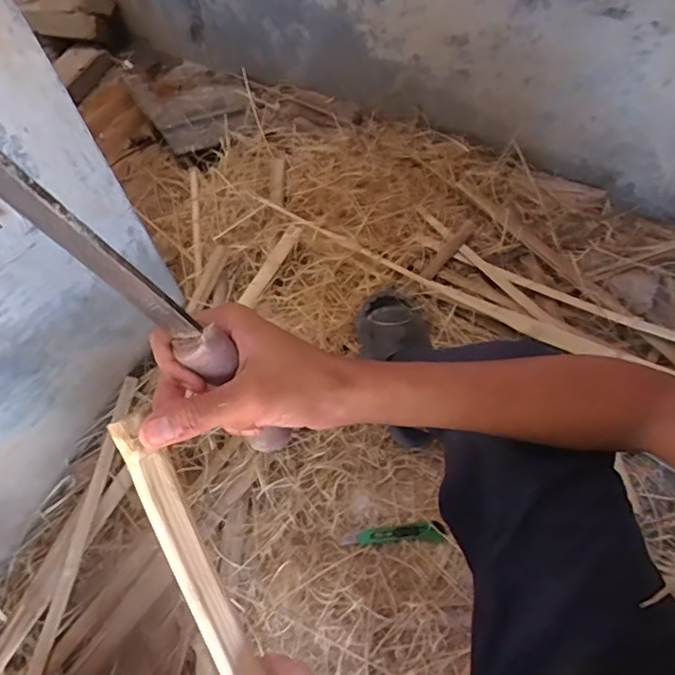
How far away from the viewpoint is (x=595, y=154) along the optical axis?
1.138 m

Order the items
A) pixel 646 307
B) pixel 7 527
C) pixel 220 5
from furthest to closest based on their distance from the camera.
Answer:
pixel 220 5 → pixel 646 307 → pixel 7 527

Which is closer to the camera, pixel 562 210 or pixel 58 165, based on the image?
pixel 58 165

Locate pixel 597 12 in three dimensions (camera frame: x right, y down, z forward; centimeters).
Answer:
(44.4, -55.5, 92.9)

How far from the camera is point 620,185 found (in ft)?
3.831

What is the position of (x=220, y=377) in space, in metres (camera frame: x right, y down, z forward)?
(-0.070, 0.024, 0.325)

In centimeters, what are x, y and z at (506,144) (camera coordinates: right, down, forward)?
(36.7, -42.0, 118.1)

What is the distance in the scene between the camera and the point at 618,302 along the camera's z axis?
3.441 feet

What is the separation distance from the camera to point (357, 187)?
3.925ft

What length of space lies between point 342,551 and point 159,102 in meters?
1.160

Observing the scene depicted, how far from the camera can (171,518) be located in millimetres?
314

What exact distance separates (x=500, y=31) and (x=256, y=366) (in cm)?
96.8

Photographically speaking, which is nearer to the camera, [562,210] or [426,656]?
[426,656]

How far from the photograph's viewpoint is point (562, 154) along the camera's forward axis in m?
1.151

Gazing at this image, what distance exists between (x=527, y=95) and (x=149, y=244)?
2.545 ft

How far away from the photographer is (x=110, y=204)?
77.7 cm

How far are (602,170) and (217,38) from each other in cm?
100.8

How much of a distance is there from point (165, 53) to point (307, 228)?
813 mm

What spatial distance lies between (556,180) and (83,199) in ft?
3.102

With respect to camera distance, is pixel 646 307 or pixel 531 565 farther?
pixel 646 307

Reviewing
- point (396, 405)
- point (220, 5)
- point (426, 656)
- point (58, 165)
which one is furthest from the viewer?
point (220, 5)

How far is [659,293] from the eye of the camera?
108.1 cm

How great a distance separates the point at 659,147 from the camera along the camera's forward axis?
3.537 ft
